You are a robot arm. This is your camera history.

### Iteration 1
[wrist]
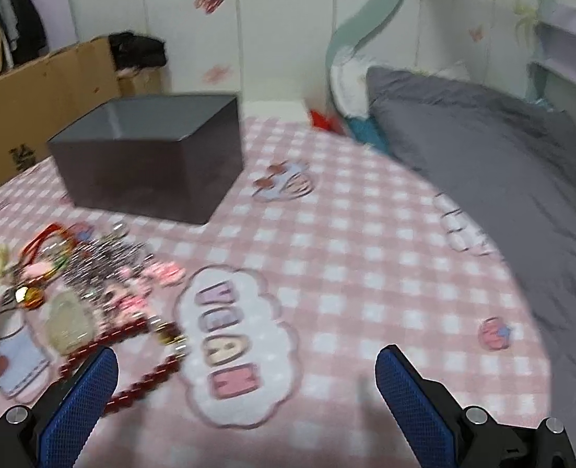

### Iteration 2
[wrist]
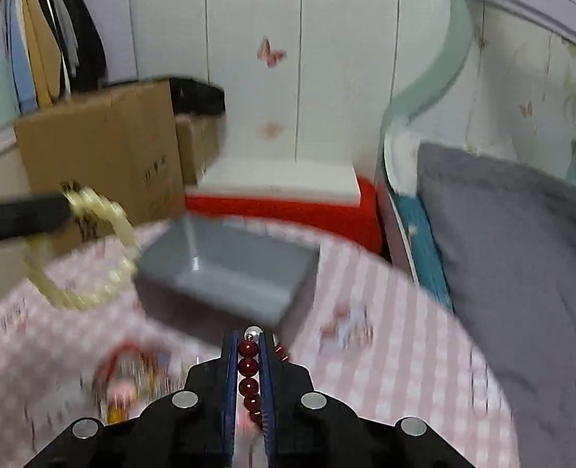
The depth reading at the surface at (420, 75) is 1.17 metres.
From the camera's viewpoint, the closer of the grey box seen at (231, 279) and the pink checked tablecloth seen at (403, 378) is the pink checked tablecloth.
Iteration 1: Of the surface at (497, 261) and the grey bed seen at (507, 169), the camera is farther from the grey bed seen at (507, 169).
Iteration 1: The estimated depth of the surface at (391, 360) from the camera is 0.10 metres.
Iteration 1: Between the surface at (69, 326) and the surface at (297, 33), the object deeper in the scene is the surface at (297, 33).
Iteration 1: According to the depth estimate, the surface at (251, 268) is 0.19 metres from the camera.
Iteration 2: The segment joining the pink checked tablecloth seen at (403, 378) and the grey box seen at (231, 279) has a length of 0.20 metres.
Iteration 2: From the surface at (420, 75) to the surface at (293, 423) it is 1.43 metres.
